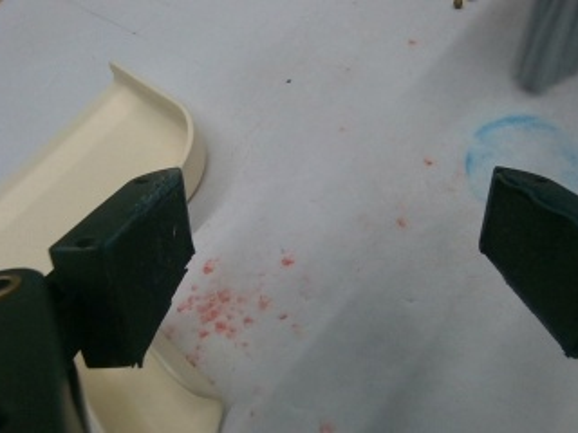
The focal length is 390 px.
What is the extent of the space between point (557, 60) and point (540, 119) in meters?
0.030

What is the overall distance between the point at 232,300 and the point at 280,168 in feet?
0.198

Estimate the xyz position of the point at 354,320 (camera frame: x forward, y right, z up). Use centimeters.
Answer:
(13.4, 2.3, -3.6)

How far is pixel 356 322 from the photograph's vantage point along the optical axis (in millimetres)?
133

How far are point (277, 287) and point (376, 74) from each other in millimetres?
111

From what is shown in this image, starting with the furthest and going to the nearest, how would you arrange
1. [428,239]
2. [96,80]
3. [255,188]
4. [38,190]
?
1. [96,80]
2. [38,190]
3. [255,188]
4. [428,239]

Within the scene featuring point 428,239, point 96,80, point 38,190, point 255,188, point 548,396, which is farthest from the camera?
point 96,80

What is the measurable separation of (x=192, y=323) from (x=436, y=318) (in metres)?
0.088

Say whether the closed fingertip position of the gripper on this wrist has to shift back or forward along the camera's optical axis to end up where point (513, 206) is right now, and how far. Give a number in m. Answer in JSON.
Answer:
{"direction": "back", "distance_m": 0.025}

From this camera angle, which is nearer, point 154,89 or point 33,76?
point 154,89

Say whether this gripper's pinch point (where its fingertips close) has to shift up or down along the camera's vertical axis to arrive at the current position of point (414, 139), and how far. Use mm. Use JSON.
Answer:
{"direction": "up", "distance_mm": 28}

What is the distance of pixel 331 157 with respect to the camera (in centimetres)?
16.9

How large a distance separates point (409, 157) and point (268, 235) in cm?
6.6

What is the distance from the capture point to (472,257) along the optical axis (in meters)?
0.133

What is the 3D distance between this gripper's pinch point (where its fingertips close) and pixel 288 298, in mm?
52

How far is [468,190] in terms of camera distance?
0.475 feet

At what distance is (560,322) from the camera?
0.071 meters

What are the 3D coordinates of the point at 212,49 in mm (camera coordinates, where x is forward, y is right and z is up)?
(227, -43, 95)

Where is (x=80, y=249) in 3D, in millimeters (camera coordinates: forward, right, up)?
(72, -37, -6)

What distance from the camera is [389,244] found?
143 millimetres

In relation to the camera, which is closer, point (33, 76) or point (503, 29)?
point (503, 29)

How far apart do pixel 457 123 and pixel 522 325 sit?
0.277 feet

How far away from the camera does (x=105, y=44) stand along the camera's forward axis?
257mm

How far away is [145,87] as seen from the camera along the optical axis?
19.9 centimetres

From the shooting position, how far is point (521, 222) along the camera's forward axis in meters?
0.081

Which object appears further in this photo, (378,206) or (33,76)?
(33,76)

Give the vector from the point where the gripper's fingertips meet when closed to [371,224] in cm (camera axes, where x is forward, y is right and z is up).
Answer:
(4.2, 1.9, -0.8)
